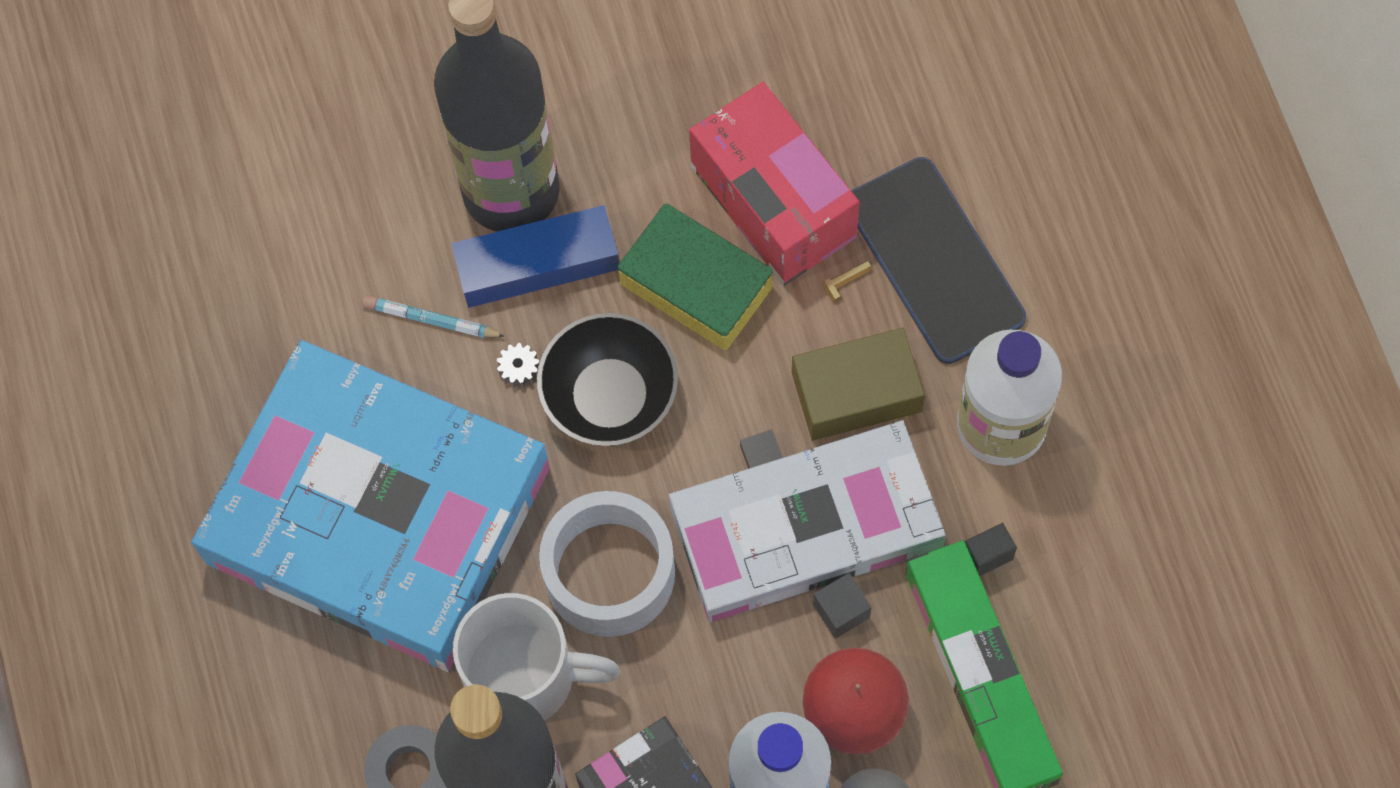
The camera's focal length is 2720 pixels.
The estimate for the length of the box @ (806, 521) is 0.18 m.
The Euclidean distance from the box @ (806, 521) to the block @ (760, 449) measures 0.07 m.
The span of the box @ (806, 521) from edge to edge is 0.10 m.
